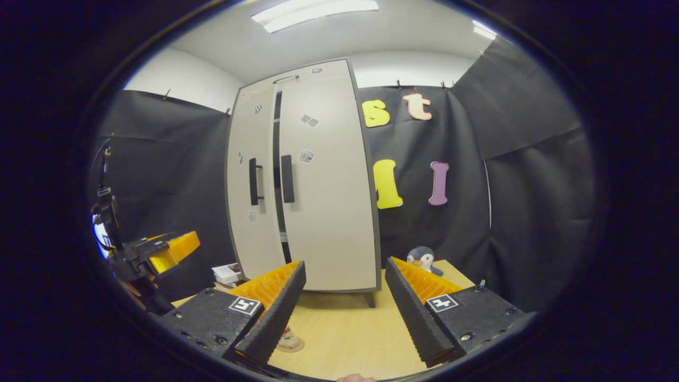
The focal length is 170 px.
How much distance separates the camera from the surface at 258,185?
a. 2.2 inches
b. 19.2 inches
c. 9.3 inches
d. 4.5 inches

b

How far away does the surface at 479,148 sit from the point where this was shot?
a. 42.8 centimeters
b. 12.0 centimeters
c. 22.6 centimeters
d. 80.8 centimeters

d

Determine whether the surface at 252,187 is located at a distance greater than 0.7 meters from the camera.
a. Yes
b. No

b

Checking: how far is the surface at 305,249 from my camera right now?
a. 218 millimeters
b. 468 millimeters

b

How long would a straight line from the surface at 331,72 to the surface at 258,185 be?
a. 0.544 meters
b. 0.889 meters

a

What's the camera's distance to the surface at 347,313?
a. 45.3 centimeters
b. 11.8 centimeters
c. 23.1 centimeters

a

